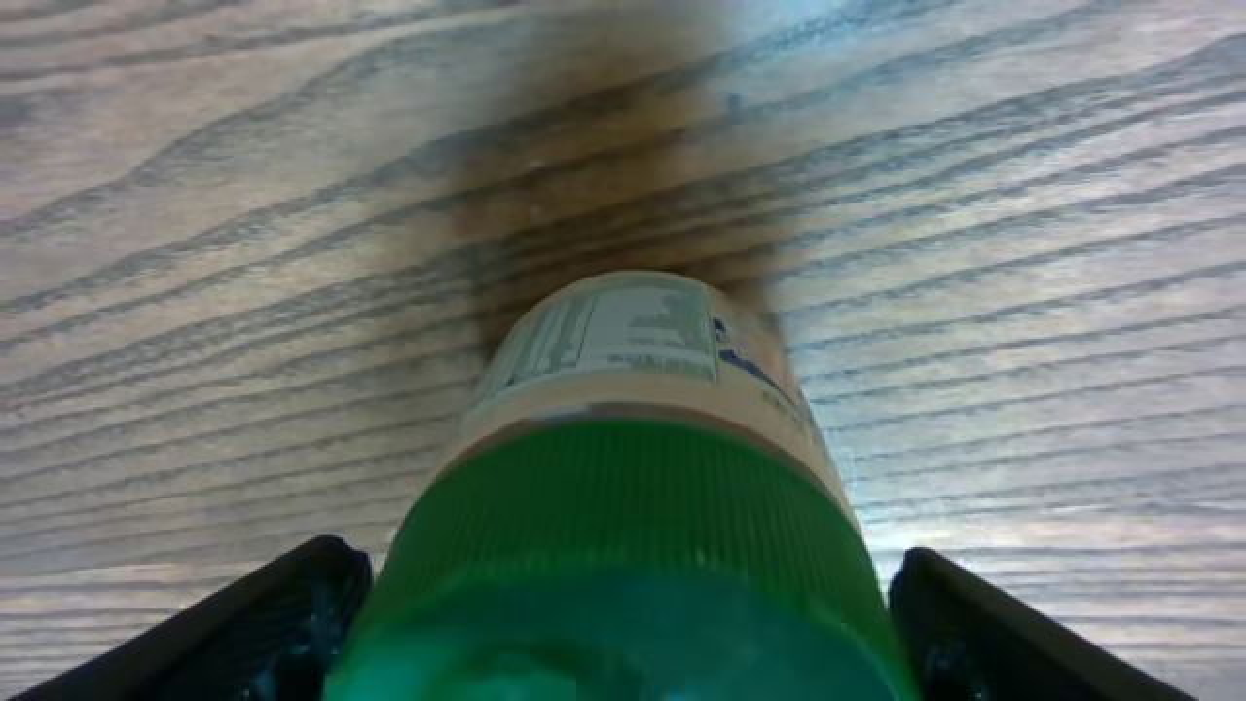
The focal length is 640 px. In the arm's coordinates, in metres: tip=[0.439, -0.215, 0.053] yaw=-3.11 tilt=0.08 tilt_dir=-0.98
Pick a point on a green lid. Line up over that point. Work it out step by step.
Green lid: pixel (623, 526)
Spot straight below the gripper: (632, 410)
Gap right in the image ≈ 0.002 m
Gap up in the image ≈ 0.028 m (as if seen from straight overhead; perspective puts the point's pixel below the landing spot)
Image right, in the arm's axes = (cos(yaw), sin(yaw)) = (cos(-3.11), sin(-3.11)) = (-1.000, -0.032)
Image up, in the arm's axes = (-sin(yaw), cos(yaw)) = (0.032, -1.000)
Move = gap right × image right + gap up × image up = 0.002 × (-1.000, -0.032) + 0.028 × (0.032, -1.000) = (-0.001, -0.028) m
New position = tip + move = (0.439, -0.215) + (-0.001, -0.028) = (0.438, -0.243) m
Length of the move = √((-0.001)² + (-0.028)²) = 0.028 m
Lined up before moving (within 0.02 m)? 0.028 ≥ 0.02, so no
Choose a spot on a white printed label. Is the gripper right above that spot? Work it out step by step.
White printed label: pixel (620, 337)
Spot straight below the gripper: (632, 410)
Gap right in the image ≈ 0.000 m
Gap up in the image ≈ 0.033 m
Image right, in the arm's axes = (cos(yaw), sin(yaw)) = (cos(-3.11), sin(-3.11)) = (-1.000, -0.032)
Image up, in the arm's axes = (-sin(yaw), cos(yaw)) = (0.032, -1.000)
Move = gap right × image right + gap up × image up = 0.000 × (-1.000, -0.032) + 0.033 × (0.032, -1.000) = (0.001, -0.033) m
New position = tip + move = (0.439, -0.215) + (0.001, -0.033) = (0.440, -0.248) m
Length of the move = √(0.001² + (-0.033)²) = 0.033 m
Lined up (within 0.02 m)? 0.033 ≥ 0.02, so no
